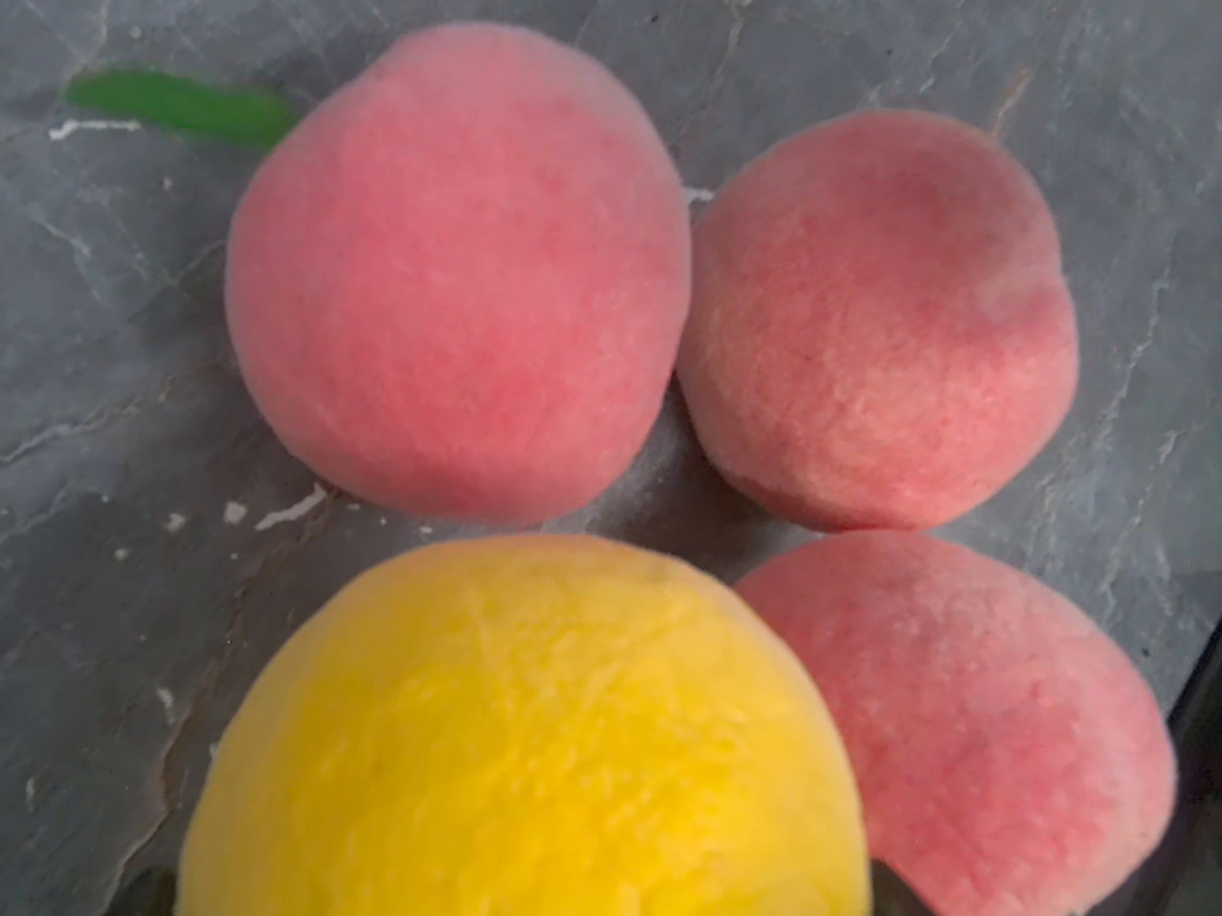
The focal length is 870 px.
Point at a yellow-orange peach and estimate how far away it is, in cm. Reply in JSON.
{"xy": [523, 835], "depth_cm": 6.8}
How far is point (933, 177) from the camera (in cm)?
15.3
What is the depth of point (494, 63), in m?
0.116
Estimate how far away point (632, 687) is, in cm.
7.6
